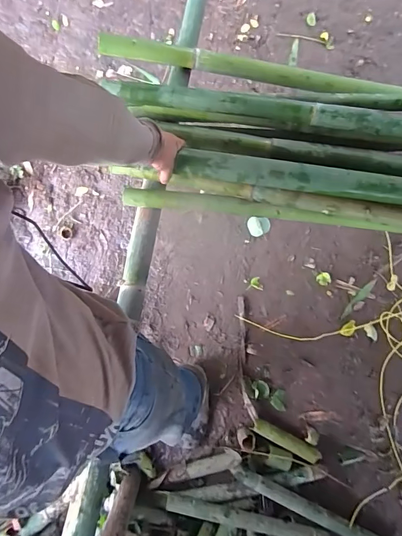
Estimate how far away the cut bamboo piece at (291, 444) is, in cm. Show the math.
Edges: (253, 422), (321, 459)
True size: about 26.1 cm
Size in pixels = sqrt((321 - 253)^2 + (459 - 422)^2) = 77 px
Focal length: about 350 px
Distance from the camera = focal length * true size / size in pixels = 350 * 26.1 / 77 = 118.6 cm
